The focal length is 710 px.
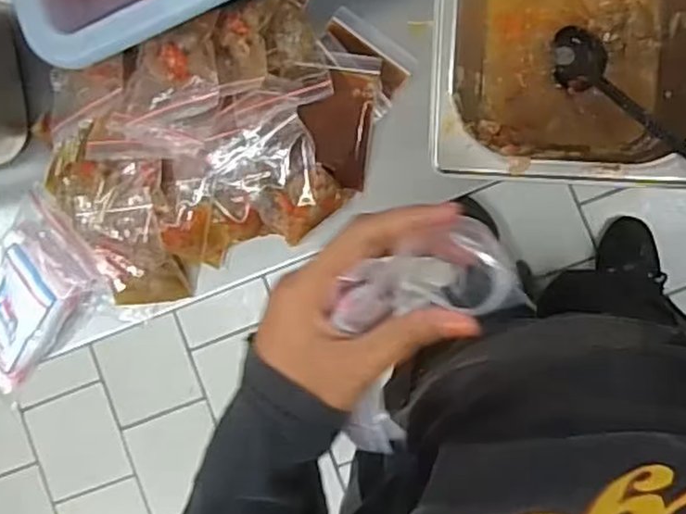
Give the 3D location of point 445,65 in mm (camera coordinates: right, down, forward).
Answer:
(71, -135, 474)

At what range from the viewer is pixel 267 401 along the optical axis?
336mm

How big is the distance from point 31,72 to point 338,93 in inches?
10.41

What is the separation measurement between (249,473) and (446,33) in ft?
0.991

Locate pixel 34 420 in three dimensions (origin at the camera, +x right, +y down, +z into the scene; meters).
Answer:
(-0.635, 0.324, 1.571)

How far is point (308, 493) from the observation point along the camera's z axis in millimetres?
357

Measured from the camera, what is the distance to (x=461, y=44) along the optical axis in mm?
479

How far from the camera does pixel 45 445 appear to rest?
1.584 meters

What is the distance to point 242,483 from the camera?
1.106 feet

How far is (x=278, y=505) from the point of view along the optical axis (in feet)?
1.116

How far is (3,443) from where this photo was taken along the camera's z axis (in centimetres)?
158.4

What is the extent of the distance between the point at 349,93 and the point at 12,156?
27.1 cm

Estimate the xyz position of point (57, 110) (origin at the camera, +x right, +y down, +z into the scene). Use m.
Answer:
(-0.213, -0.113, 0.532)

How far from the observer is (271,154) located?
0.489 m

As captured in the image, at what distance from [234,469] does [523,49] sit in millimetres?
321

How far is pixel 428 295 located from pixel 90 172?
29.1 centimetres

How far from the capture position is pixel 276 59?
0.497 metres
